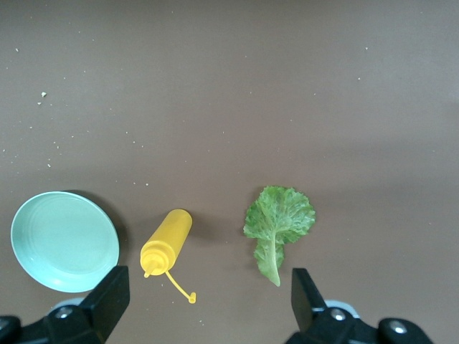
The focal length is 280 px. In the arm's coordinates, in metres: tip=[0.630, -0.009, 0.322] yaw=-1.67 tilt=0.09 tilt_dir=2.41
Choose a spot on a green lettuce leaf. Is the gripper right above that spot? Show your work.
Green lettuce leaf: at (281, 216)
Where the gripper would land: (232, 173)
Offset right in the picture ≈ 0.083 m
Offset up in the picture ≈ -0.073 m
Picture right, in the arm's axes = (cos(yaw), sin(yaw)) = (cos(-1.67), sin(-1.67)) = (-0.099, -0.995)
Picture up, in the arm's axes = (-sin(yaw), cos(yaw)) = (0.995, -0.099)
Move = offset right × picture right + offset up × picture up = 0.083 × (-0.099, -0.995) + (-0.073) × (0.995, -0.099) = (-0.081, -0.075) m
New position = tip + move = (0.630, -0.009) + (-0.081, -0.075) = (0.549, -0.084) m
Distance to move = √((-0.081)² + (-0.075)²) = 0.110 m
Lined up (within 0.02 m)? 0.110 ≥ 0.02, so no
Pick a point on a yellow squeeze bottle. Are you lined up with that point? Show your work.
Yellow squeeze bottle: at (160, 251)
Where the gripper would land: (232, 173)
Offset right in the picture ≈ -0.088 m
Offset up in the picture ≈ -0.073 m
Picture right, in the arm's axes = (cos(yaw), sin(yaw)) = (cos(-1.67), sin(-1.67)) = (-0.099, -0.995)
Picture up, in the arm's axes = (-sin(yaw), cos(yaw)) = (0.995, -0.099)
Move = offset right × picture right + offset up × picture up = -0.088 × (-0.099, -0.995) + (-0.073) × (0.995, -0.099) = (-0.064, 0.095) m
New position = tip + move = (0.630, -0.009) + (-0.064, 0.095) = (0.566, 0.086) m
Distance to move = √((-0.064)² + 0.095²) = 0.115 m
Lined up (within 0.02 m)? 0.115 ≥ 0.02, so no
